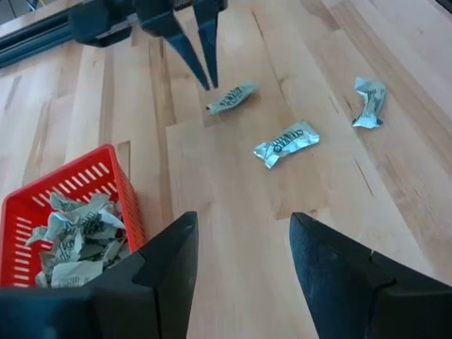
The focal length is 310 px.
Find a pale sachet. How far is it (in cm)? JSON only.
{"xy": [230, 96], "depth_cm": 32.4}
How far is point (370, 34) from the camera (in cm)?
32.2
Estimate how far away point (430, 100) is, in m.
0.261
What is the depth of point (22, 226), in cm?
26.9
